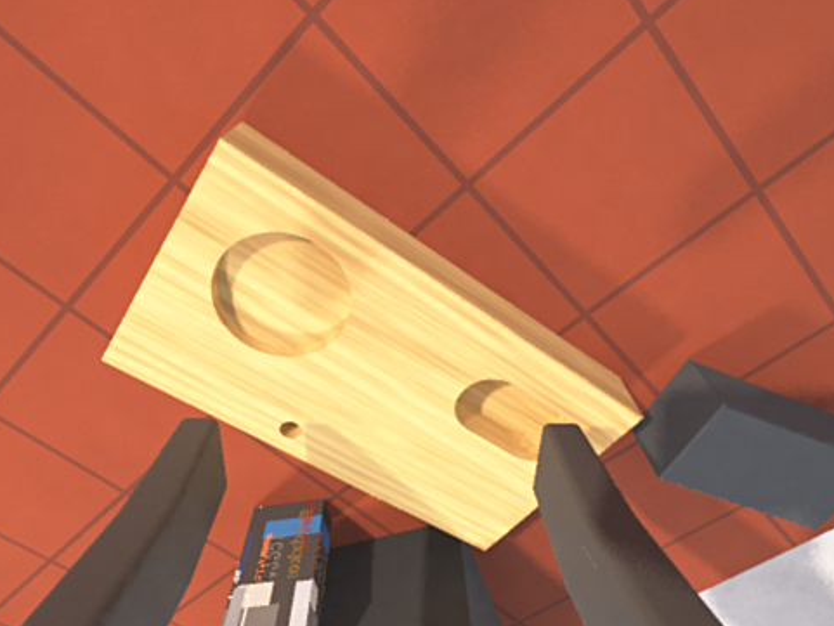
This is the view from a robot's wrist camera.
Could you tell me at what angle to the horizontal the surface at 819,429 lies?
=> roughly 90 degrees
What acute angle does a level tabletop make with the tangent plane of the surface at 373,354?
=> roughly 0 degrees
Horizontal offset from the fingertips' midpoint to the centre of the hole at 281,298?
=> roughly 39 millimetres
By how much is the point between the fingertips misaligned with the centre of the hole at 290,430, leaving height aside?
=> roughly 33 millimetres
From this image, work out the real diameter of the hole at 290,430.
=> roughly 7 millimetres
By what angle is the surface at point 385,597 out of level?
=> roughly 90 degrees
